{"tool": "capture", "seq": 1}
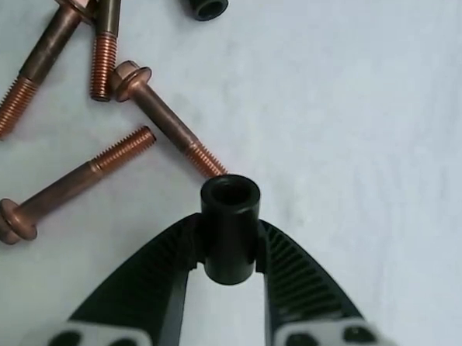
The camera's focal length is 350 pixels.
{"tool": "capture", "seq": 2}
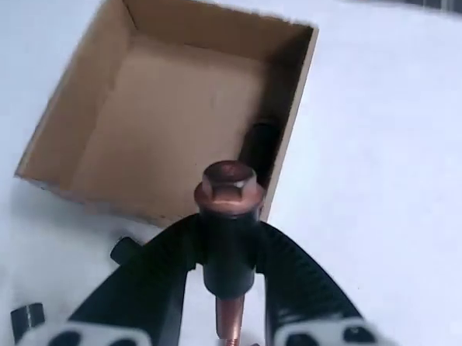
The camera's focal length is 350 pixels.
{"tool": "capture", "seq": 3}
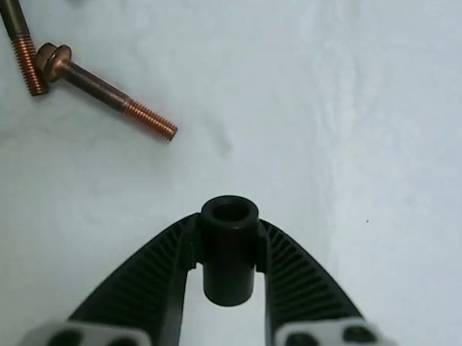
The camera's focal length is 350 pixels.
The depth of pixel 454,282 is 20 centimeters.
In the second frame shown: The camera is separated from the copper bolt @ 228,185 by 11 centimeters.
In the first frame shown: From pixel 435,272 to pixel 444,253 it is 1 centimeter.
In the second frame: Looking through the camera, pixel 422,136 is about 26 centimeters away.
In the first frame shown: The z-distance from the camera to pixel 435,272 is 17 centimeters.
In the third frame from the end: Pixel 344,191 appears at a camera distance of 17 centimeters.
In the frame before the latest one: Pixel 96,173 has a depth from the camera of 26 centimeters.
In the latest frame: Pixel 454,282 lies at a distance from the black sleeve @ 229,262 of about 15 centimeters.
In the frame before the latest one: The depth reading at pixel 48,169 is 24 centimeters.
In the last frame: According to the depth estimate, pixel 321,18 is 18 centimeters from the camera.
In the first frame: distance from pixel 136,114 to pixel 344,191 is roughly 11 centimeters
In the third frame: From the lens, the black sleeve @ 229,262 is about 13 centimeters away.
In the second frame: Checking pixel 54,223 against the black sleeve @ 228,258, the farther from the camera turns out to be pixel 54,223.
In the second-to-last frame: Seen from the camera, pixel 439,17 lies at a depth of 30 centimeters.
